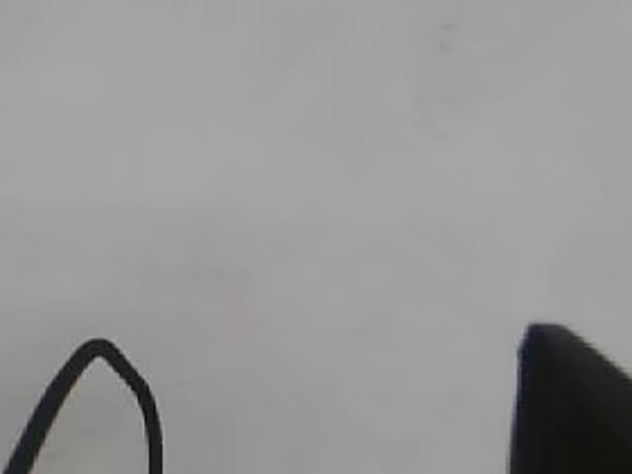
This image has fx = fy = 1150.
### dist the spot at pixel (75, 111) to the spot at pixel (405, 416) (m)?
Close to 0.161 m.

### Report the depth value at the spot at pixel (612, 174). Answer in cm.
Roughly 41.1 cm.

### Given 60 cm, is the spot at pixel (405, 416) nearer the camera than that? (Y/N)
Y

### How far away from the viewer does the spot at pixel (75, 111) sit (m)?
Its depth is about 0.414 m.

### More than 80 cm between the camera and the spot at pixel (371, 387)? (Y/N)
N

